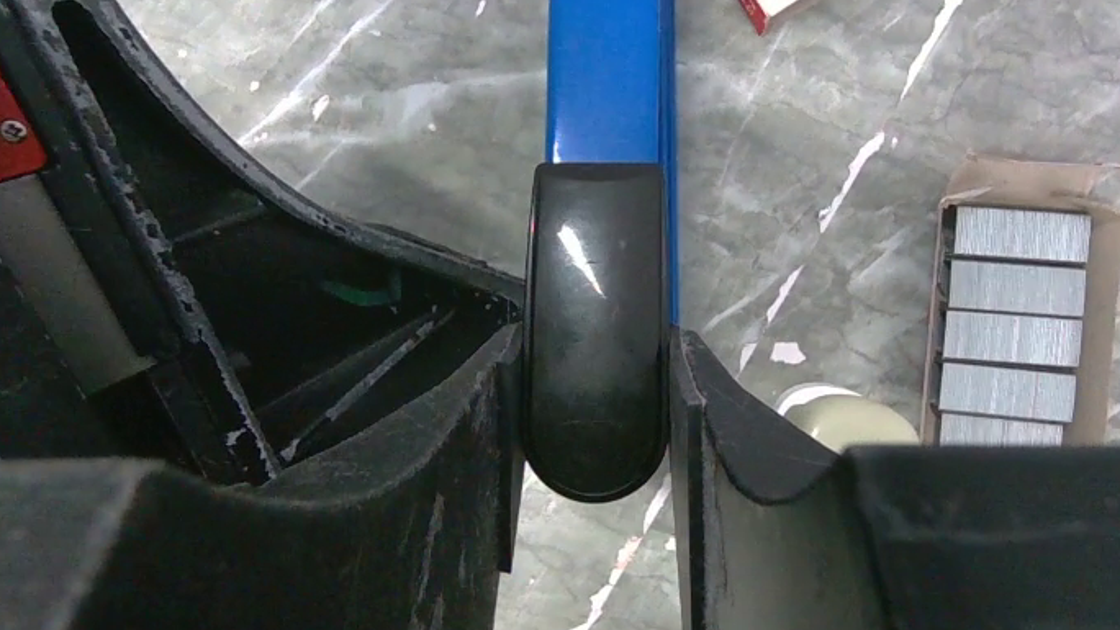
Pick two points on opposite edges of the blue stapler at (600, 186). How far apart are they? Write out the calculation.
Physical size ≈ 2.7 cm
Opposite edges: (535, 185), (676, 188)
Size in the image = √((676 - 535)² + (188 - 185)²) = 141 px
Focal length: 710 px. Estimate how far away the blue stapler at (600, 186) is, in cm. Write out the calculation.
Distance from the camera = focal length · physical size / size in the image = 710 · 2.7 / 141 = 13.6 cm
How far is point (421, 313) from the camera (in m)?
0.146
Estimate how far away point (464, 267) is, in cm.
15.0
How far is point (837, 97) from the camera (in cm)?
19.0
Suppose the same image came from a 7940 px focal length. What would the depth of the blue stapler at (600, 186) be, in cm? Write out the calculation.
Distance from the camera = focal length · physical size / size in the image = 7940 · 2.7 / 141 = 152.0 cm
